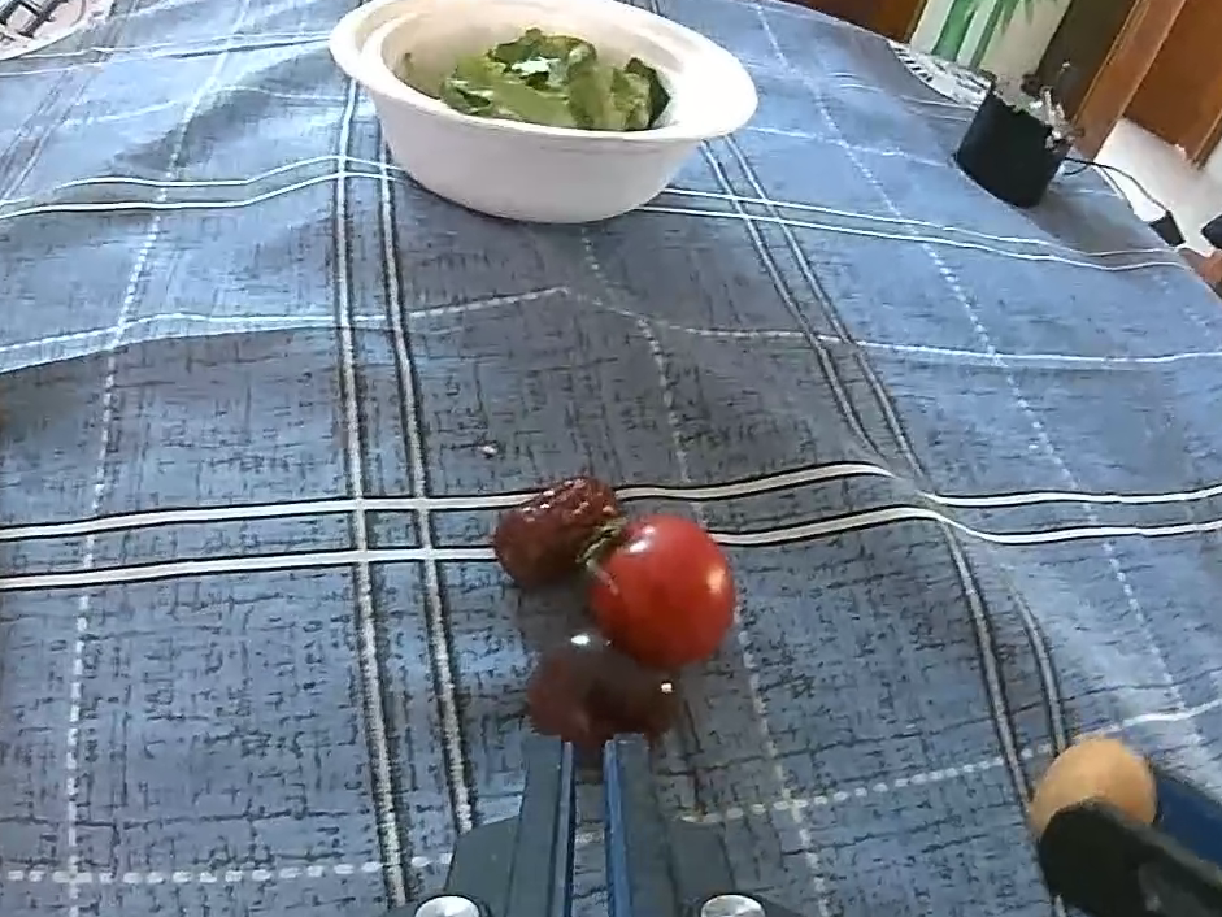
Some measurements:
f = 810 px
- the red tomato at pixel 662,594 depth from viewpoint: 7 in
